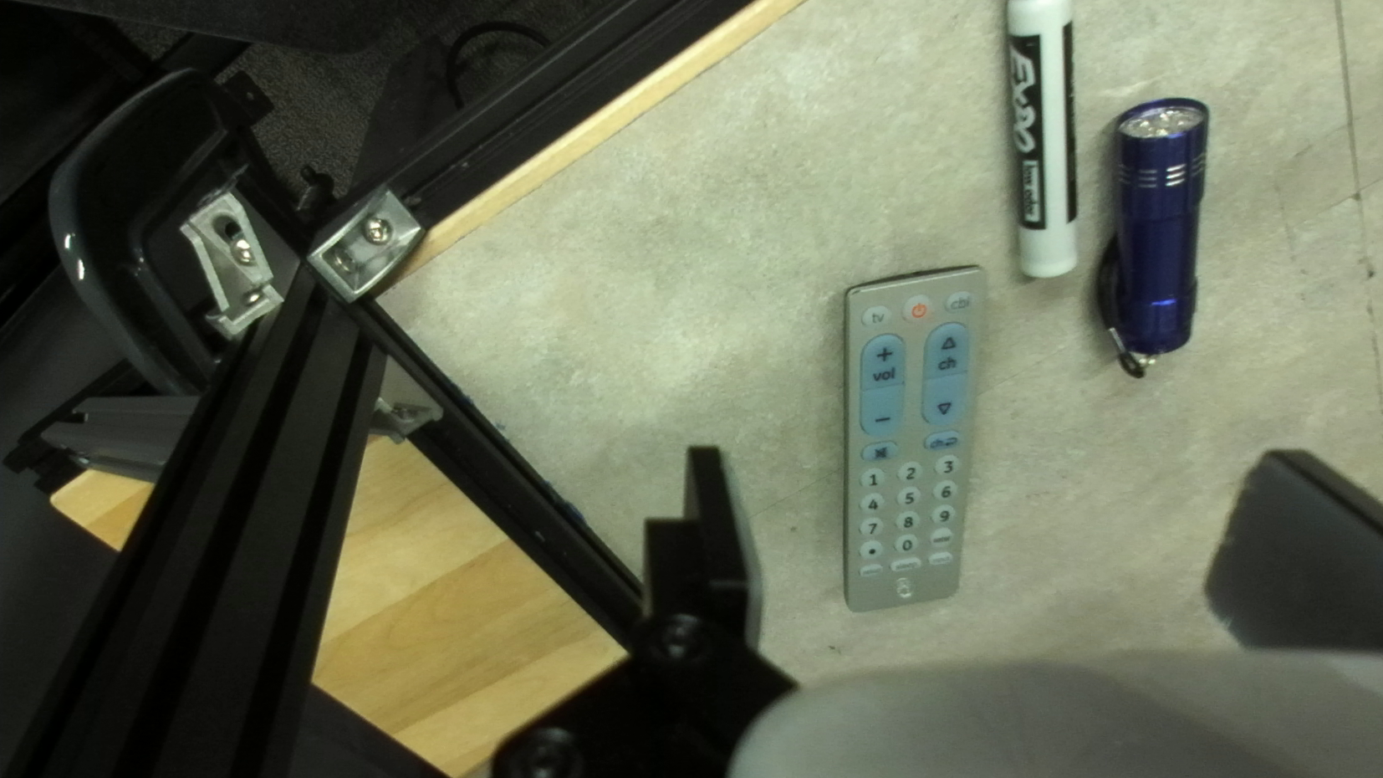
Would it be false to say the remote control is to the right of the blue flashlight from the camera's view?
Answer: Yes.
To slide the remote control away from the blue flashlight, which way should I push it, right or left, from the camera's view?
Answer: Left.
